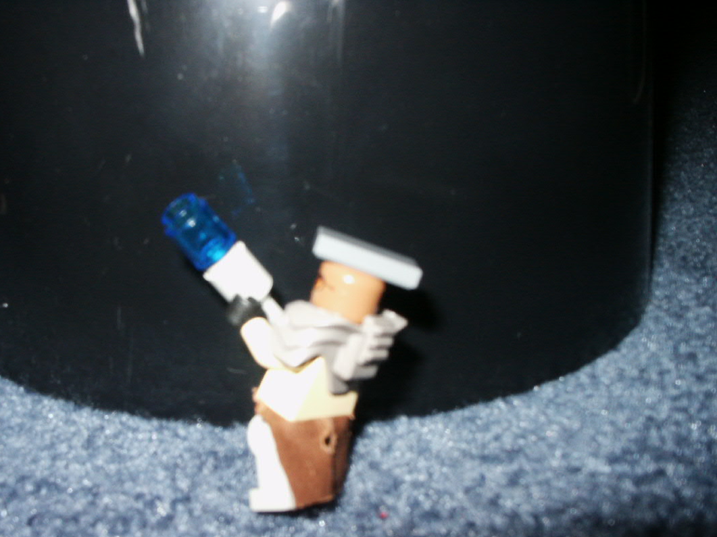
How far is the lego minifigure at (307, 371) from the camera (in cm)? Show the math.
Endpoints: (319, 228), (319, 503)
Real span: about 4.3 cm
Span in pixels = 503 - 228 = 275 px
Focal length: about 870 px
Distance = focal length * real span / span in pixels = 870 * 4.3 / 275 = 13.6 cm
